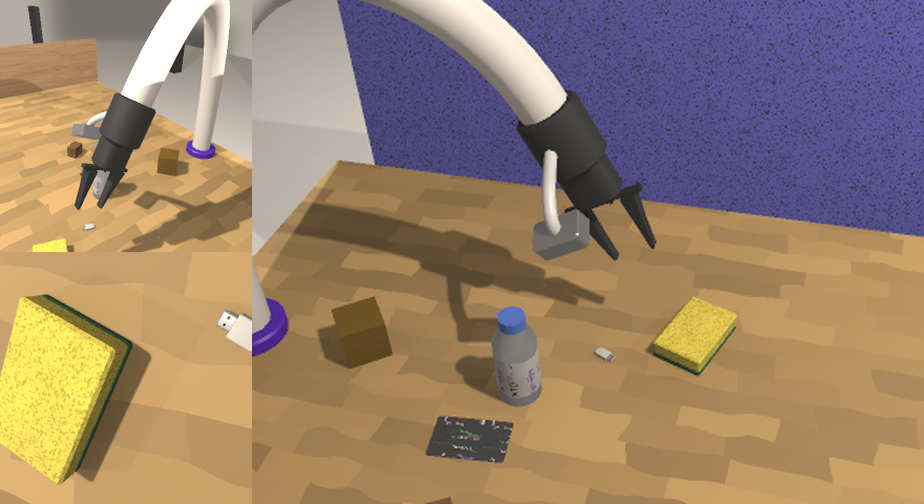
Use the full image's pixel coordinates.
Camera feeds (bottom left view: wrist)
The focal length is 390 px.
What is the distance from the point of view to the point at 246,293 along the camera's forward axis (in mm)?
189

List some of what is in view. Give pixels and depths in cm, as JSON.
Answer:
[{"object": "plug", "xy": [246, 332], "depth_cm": 18.7}, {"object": "sponge", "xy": [55, 385], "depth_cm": 21.6}]

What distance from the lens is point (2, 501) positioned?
0.970ft

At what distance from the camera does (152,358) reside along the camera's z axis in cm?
21.5

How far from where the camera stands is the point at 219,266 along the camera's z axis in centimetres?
19.1

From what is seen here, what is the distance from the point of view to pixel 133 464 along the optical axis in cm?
23.6
